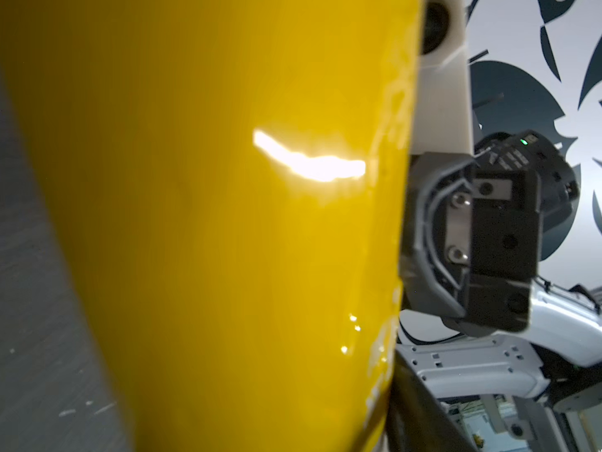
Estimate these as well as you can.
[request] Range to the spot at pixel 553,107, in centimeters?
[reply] around 52.0 centimeters
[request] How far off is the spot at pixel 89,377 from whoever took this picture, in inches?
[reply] around 8.3 inches
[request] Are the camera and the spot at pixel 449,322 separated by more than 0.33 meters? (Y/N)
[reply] N
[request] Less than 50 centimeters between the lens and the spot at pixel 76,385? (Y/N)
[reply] Y
